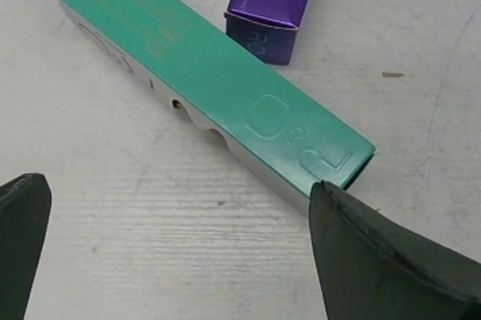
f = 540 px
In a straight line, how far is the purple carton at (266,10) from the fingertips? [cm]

15.3 centimeters

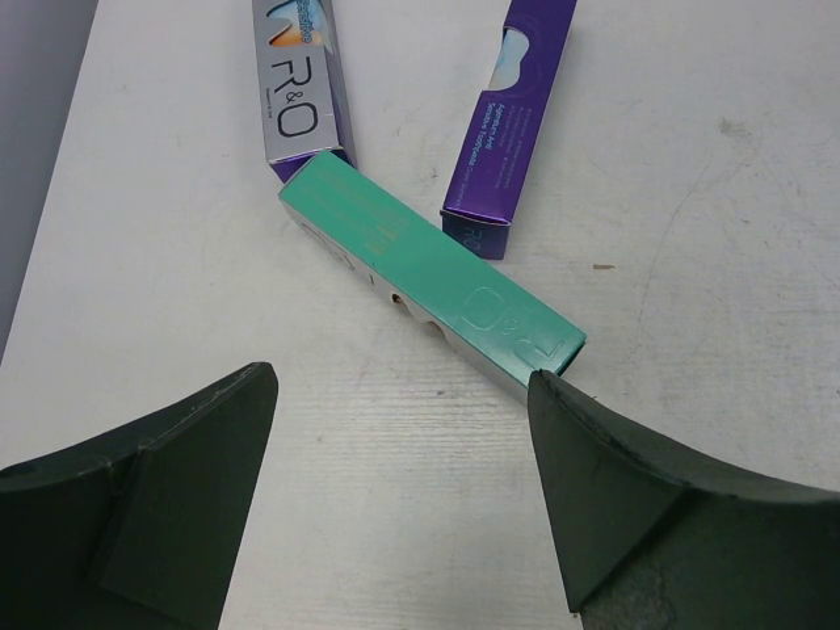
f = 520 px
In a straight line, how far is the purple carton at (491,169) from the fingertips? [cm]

17.4 centimeters

